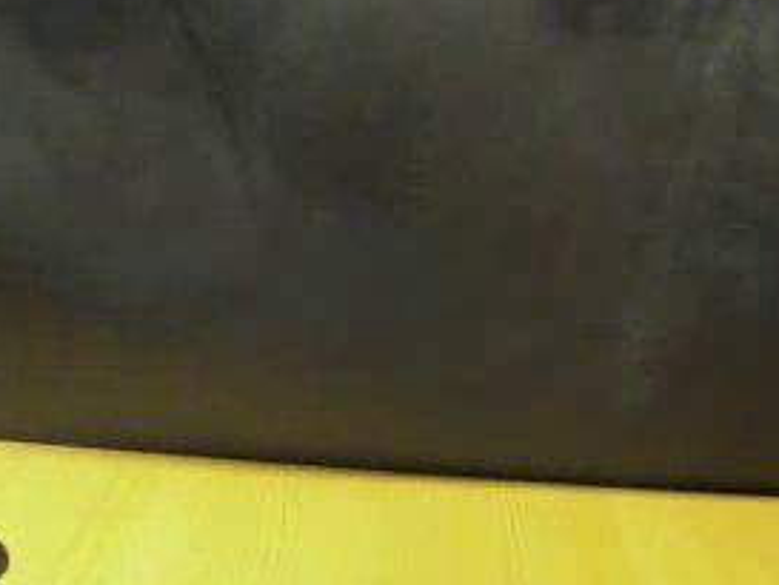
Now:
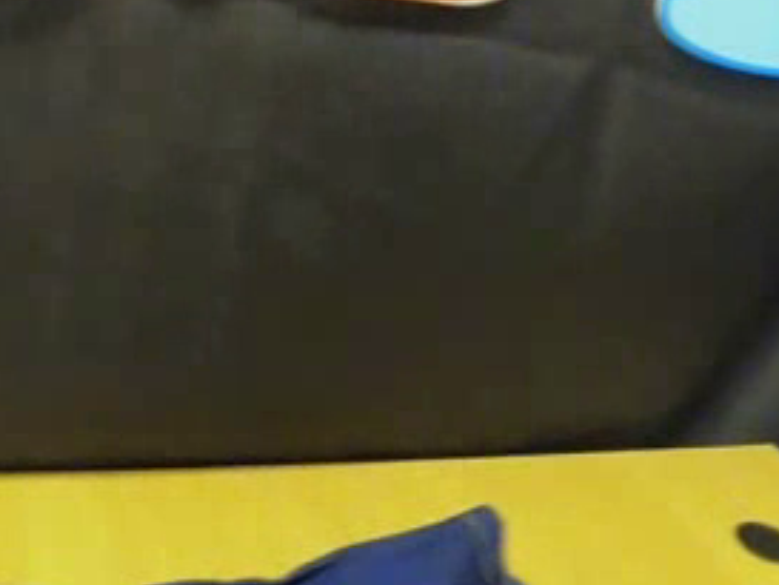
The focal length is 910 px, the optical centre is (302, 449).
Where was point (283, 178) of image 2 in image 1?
out of view
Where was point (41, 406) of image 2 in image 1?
[656, 422]
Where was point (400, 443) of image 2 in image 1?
out of view
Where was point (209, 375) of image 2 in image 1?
out of view
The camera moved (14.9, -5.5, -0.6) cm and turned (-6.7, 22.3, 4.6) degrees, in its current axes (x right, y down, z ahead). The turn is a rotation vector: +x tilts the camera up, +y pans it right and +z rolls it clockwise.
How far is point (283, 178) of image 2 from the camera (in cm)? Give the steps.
Match in image 1: out of view, so can't triangulate
Estimated depth: about 46.0 cm
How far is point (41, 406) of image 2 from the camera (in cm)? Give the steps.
Match in image 1: (656, 422)
Lens distortion: too large to triangulate
Estimated depth: about 51.6 cm
